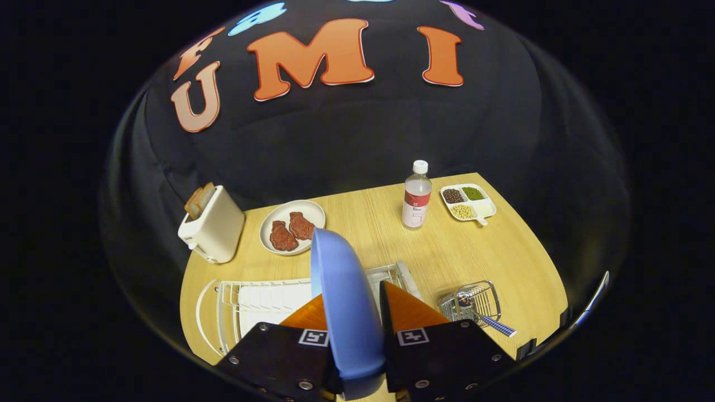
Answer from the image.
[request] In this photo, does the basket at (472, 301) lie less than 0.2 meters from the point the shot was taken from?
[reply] No.
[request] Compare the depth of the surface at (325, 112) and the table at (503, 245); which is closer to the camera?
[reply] The table at (503, 245).
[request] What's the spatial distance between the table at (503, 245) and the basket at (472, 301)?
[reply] 0.197 meters.
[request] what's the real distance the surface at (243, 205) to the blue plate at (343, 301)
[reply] 0.734 meters.
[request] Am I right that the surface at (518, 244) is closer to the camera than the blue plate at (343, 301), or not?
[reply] No.
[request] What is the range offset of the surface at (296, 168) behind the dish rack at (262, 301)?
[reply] 0.247 meters.
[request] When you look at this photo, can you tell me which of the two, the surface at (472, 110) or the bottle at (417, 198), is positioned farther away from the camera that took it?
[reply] The surface at (472, 110).
